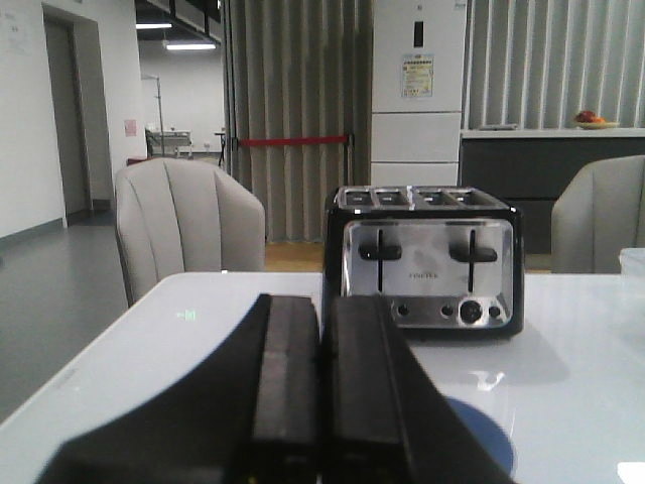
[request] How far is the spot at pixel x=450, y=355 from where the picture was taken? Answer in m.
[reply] 0.612m.
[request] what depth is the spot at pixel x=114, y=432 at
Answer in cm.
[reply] 6.4cm.
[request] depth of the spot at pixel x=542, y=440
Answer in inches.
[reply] 17.7in.
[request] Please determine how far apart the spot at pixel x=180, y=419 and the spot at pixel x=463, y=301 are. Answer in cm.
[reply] 60.0cm.
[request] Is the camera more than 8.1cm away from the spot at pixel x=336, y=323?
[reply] Yes.
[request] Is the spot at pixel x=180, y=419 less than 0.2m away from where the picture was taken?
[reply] Yes.
